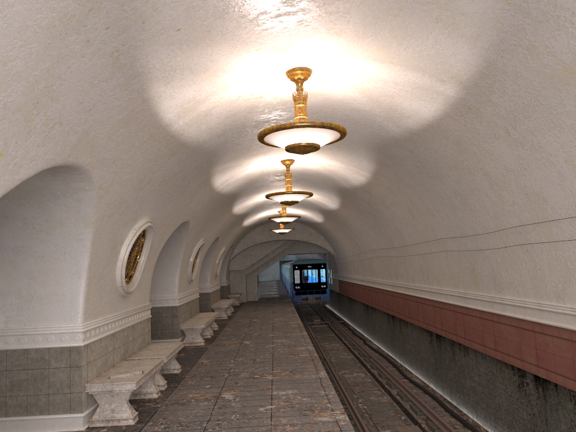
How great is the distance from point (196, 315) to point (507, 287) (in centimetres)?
956

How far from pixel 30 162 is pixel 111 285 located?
11.1ft

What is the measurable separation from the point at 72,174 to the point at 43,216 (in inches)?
39.0

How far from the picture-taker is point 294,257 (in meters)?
61.0

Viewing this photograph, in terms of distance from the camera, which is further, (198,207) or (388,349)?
(388,349)

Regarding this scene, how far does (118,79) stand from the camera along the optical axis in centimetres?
419

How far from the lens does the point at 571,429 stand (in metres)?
5.76

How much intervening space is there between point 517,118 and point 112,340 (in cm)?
589

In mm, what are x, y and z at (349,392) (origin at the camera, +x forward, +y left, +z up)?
(10984, -1344, -3883)

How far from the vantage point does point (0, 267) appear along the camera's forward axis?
5958mm

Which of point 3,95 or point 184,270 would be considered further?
point 184,270

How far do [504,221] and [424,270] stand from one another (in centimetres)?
428

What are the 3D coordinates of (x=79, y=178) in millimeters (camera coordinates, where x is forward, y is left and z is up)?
(5121, 2145, 390)

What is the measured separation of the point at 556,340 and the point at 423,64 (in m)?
3.55

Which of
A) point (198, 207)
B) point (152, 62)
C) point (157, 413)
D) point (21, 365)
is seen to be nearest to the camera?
point (152, 62)

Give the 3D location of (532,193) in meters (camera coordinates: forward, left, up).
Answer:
(5.59, -2.74, 0.25)

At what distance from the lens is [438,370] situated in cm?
1047

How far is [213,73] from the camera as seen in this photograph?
5177 mm

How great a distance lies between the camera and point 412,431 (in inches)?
303

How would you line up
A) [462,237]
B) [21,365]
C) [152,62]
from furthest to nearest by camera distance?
[462,237] > [21,365] > [152,62]

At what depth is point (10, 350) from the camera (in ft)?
19.5

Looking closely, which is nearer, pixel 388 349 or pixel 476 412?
pixel 476 412

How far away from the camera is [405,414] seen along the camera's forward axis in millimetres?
9538
